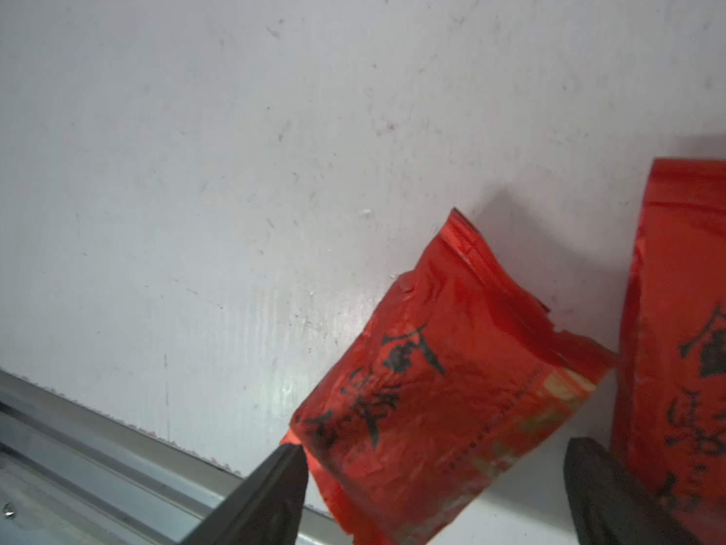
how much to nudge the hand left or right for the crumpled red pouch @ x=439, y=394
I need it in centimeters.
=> right 0.7 centimetres
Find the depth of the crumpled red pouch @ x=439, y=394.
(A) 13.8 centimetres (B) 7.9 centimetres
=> (B)
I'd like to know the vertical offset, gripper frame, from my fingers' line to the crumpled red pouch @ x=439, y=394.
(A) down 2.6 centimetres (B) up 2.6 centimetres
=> (B)
